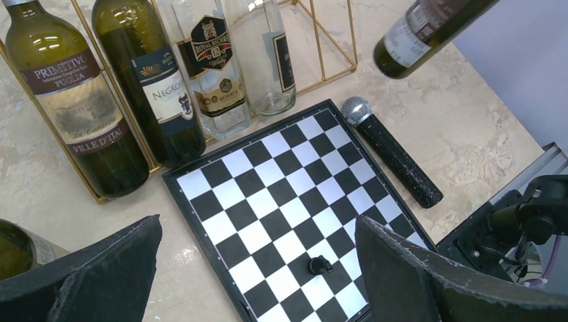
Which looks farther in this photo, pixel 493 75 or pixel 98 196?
pixel 493 75

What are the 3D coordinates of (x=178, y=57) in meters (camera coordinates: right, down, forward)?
(-0.134, -0.132, 0.419)

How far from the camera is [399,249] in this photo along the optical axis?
10.0 cm

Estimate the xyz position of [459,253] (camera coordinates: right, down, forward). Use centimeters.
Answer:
(29.3, 15.4, 55.2)

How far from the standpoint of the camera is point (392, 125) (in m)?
0.633

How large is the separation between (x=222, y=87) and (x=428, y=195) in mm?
375

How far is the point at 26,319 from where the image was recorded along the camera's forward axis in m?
0.065

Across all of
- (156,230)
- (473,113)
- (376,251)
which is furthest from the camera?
(473,113)

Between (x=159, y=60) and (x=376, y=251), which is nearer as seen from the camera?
(x=376, y=251)

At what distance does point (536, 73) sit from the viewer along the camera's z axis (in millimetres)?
703

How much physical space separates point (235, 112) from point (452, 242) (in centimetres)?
41.7

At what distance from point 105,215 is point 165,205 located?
7.6cm

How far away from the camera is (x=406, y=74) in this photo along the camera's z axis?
509 millimetres

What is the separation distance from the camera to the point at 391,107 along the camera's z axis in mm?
651

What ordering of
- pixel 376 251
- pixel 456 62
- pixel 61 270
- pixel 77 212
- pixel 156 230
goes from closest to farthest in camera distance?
pixel 61 270, pixel 376 251, pixel 156 230, pixel 77 212, pixel 456 62

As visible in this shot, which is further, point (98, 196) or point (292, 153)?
point (292, 153)

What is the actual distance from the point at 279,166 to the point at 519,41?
597mm

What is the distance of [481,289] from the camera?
0.069 meters

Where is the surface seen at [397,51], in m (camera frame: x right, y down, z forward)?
(0.163, -0.158, 0.482)

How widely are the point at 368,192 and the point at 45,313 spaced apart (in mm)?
500

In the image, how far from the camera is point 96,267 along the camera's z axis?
0.297 feet

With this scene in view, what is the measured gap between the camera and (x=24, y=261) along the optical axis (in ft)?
0.754

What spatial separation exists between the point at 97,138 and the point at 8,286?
32.6 cm
